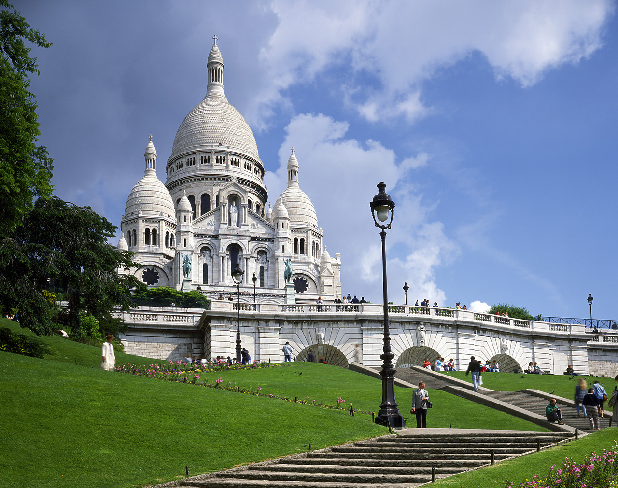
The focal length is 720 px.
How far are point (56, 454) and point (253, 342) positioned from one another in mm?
23353

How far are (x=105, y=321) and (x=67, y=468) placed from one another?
22772 millimetres

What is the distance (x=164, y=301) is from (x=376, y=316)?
16162 mm

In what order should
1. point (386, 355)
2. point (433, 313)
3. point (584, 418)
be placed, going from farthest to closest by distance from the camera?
1. point (433, 313)
2. point (584, 418)
3. point (386, 355)

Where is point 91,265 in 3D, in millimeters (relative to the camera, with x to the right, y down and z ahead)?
(-8403, 838, 27719)

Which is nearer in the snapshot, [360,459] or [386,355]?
[360,459]

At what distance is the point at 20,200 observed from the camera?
1947cm

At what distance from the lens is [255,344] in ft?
121

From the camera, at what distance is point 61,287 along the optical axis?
27.7 metres

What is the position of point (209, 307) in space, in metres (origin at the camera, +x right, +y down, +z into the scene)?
(-5.07, 3.23, 36.72)

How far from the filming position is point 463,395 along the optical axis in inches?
991

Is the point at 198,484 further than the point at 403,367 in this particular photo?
No

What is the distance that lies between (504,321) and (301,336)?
474 inches

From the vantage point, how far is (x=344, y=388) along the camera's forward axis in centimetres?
2506

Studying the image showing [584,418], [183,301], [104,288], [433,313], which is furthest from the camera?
[183,301]

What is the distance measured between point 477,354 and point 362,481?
91.0 ft

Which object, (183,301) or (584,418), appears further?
(183,301)

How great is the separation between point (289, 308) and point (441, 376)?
10.7 meters

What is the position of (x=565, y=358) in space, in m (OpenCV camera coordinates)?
(15.08, 6.75, 42.25)

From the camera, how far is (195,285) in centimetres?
7375

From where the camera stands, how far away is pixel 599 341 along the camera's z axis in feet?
146

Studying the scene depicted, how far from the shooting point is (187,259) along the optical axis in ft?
248

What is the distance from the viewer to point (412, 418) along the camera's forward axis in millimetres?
20406
